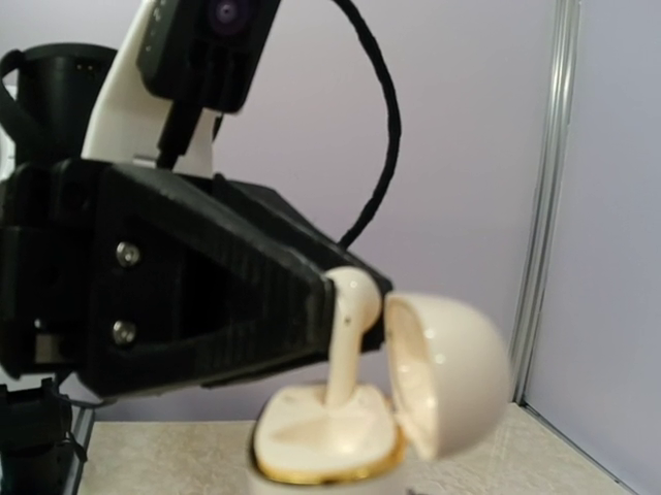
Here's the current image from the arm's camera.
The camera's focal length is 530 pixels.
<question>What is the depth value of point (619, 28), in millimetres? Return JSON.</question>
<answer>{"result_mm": 733}</answer>
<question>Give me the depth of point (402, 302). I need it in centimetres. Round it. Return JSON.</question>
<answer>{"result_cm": 10}</answer>
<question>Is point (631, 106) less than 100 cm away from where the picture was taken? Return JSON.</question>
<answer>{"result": true}</answer>
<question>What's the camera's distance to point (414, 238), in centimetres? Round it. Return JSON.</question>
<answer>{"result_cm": 84}</answer>
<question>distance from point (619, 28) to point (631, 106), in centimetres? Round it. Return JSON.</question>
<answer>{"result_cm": 13}</answer>
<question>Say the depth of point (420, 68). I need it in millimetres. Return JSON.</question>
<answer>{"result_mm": 787}</answer>
